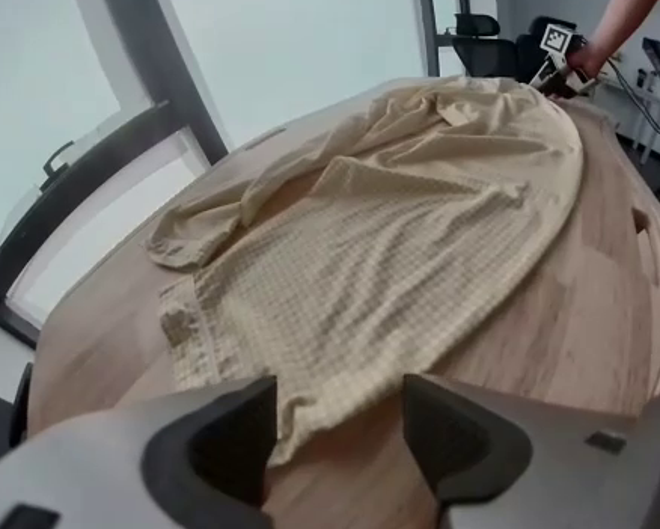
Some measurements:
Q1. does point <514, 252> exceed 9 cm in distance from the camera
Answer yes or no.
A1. Yes

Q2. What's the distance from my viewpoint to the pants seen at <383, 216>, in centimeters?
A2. Around 20.6 cm

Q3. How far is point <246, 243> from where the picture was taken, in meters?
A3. Around 0.230 m

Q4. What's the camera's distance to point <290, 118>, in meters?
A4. Around 0.893 m

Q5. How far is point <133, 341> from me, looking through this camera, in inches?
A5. Around 7.3 in

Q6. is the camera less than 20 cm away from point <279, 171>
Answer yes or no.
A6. No

